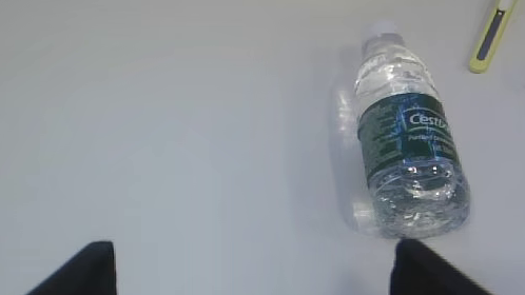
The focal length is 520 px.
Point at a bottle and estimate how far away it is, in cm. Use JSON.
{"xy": [416, 183], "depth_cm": 32.3}
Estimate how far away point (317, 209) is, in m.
0.375
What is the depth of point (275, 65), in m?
0.462
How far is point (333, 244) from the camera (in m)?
0.358
